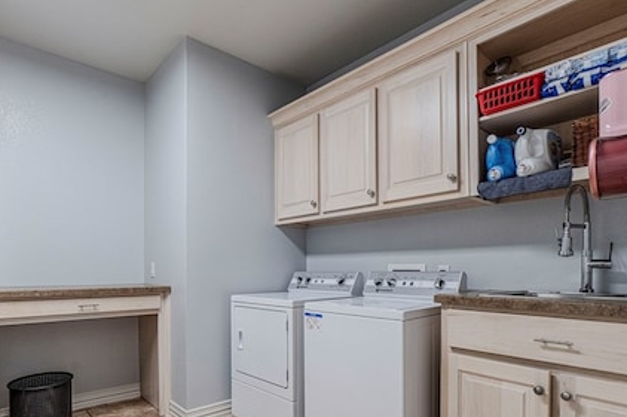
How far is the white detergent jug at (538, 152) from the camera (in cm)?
168.5
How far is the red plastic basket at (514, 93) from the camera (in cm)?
169.4
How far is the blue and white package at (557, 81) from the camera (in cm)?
158.8
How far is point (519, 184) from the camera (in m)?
1.629
